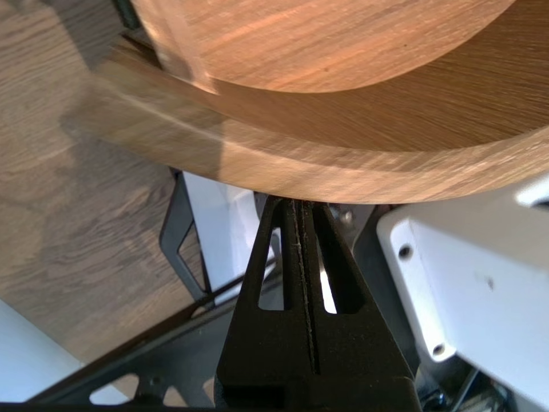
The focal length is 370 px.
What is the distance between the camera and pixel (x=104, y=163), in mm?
Looks like 671 mm.

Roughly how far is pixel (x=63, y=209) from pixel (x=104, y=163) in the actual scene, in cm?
I get 11.7 cm.

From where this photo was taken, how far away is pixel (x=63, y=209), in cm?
Looks like 67.8 cm.

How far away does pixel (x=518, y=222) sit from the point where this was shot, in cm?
20.9 cm, roughly.

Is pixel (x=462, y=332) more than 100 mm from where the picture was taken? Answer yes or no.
yes

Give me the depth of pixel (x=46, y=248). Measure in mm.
Around 695 mm.

